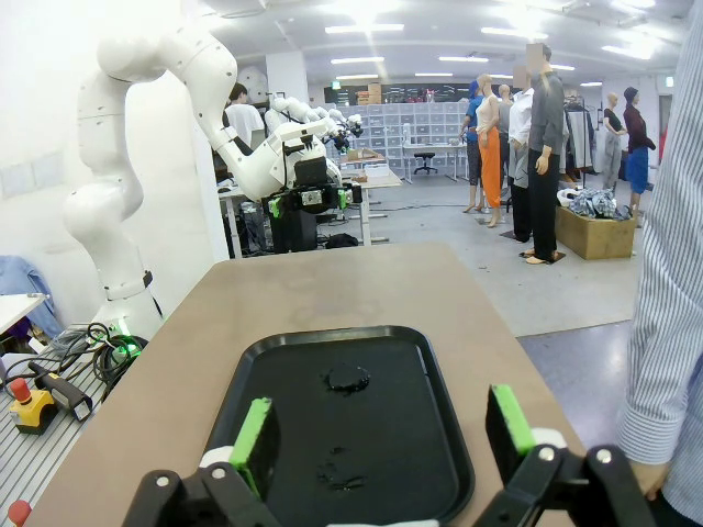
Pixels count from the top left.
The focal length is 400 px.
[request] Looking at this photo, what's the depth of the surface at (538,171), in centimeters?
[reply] Depth: 281.8 cm.
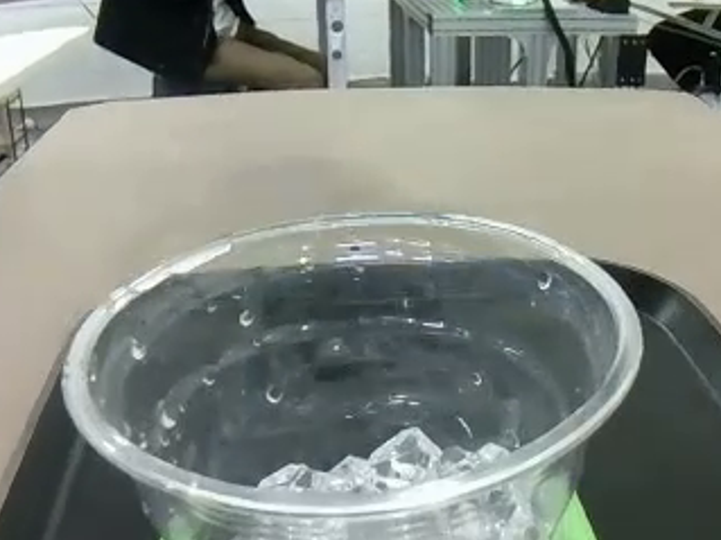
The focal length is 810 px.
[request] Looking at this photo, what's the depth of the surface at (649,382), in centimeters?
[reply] Depth: 30.3 cm.
